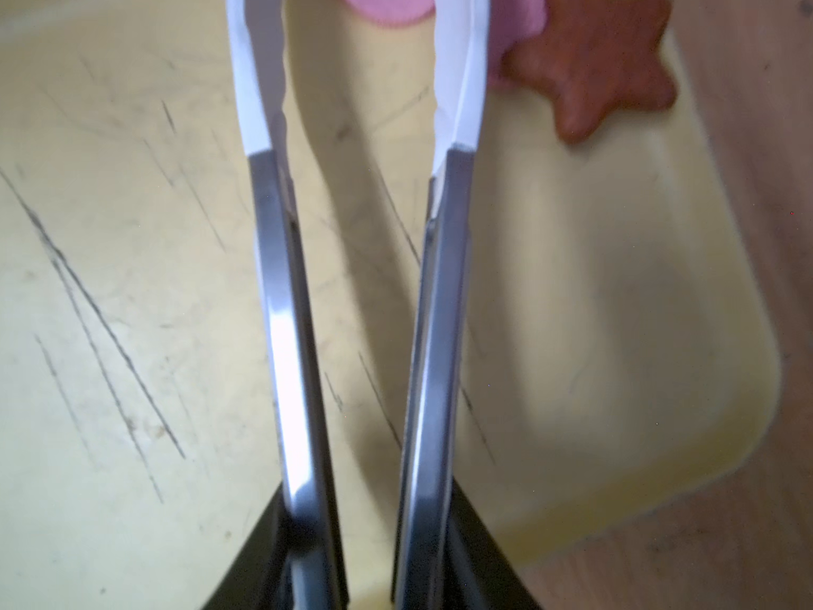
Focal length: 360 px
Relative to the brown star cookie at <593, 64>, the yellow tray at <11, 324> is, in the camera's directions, 0.189 m left, 0.078 m down and 0.003 m forward.
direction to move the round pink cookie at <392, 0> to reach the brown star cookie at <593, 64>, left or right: right
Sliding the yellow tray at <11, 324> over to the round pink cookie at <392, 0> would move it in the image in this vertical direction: up.
